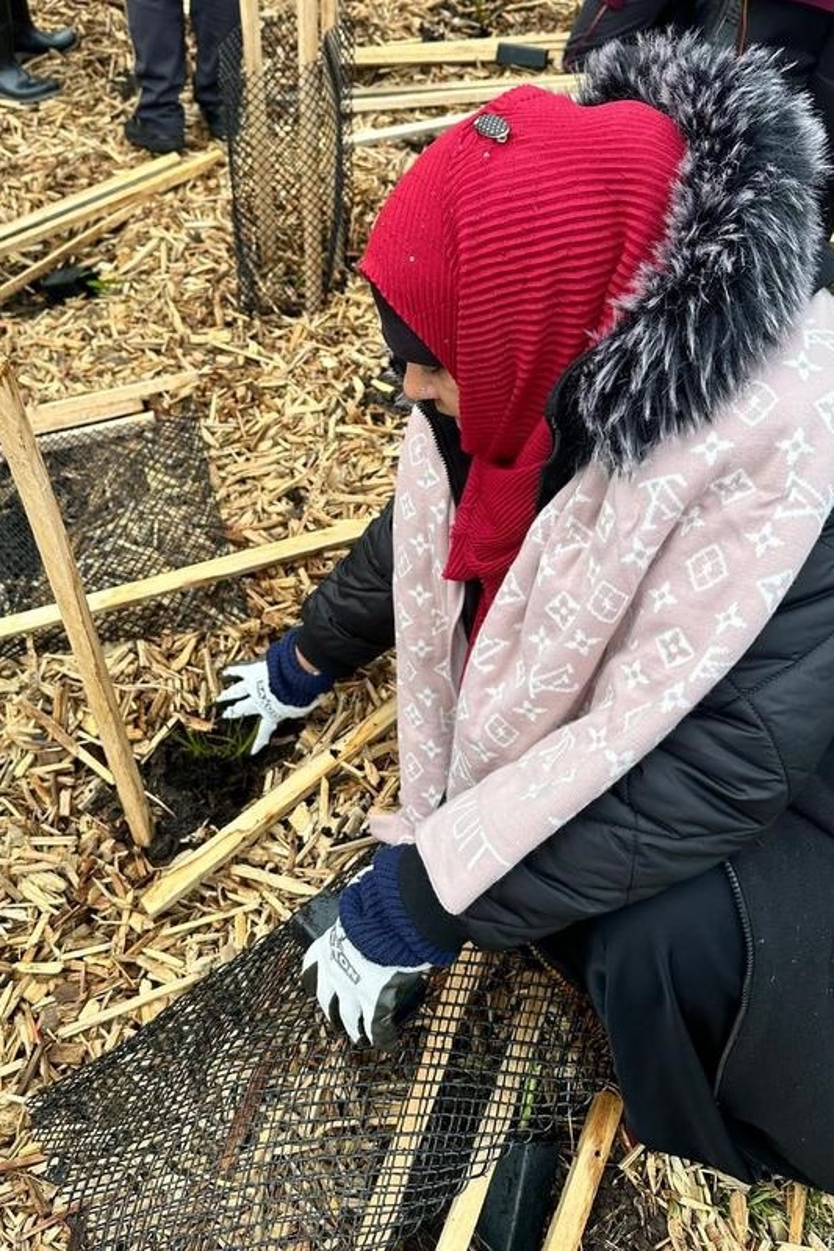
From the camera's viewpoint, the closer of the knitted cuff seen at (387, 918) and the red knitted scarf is the red knitted scarf.
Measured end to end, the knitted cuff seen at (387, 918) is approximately 10cm.
